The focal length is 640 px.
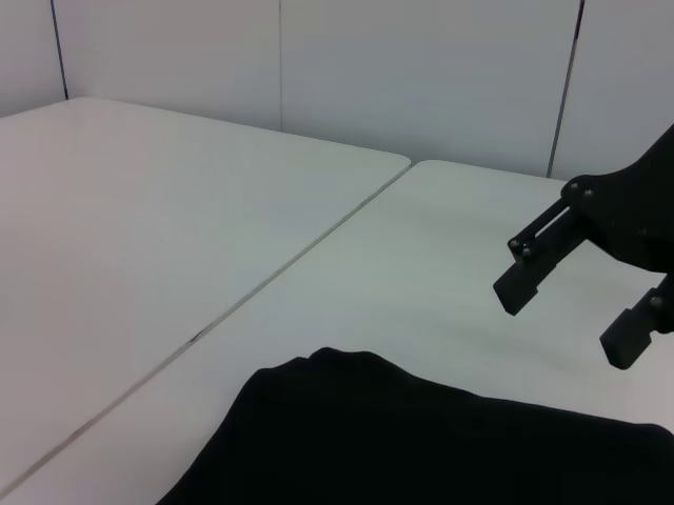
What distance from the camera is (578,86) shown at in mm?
734

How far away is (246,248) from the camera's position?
58.8 cm

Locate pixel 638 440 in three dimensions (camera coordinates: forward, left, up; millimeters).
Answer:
(355, -169, -101)

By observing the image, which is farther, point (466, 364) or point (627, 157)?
point (627, 157)

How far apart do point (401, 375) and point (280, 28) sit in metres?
0.588

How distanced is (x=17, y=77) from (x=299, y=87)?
416 mm

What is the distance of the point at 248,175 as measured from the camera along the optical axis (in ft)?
2.458

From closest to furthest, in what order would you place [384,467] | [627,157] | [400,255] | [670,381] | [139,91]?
[384,467] < [670,381] < [400,255] < [627,157] < [139,91]

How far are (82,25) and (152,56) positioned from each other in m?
0.123

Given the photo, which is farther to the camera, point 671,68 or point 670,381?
point 671,68

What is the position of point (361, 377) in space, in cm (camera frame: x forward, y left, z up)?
(40.5, -2.0, -7.7)

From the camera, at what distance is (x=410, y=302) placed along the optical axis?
0.515m

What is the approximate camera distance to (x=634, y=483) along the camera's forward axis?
0.334m

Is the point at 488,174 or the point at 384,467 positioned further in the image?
the point at 488,174

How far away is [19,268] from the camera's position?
540 mm

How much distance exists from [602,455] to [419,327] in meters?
0.165

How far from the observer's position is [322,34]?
0.828 m

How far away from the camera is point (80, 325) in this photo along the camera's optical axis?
0.472 m

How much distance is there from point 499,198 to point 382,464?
442mm

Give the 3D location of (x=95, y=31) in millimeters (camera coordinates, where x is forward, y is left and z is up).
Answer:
(962, 348, 335)

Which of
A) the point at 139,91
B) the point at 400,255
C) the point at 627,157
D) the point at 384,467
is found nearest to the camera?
the point at 384,467

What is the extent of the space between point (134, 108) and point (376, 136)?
381mm

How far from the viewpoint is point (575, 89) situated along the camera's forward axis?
73.6cm
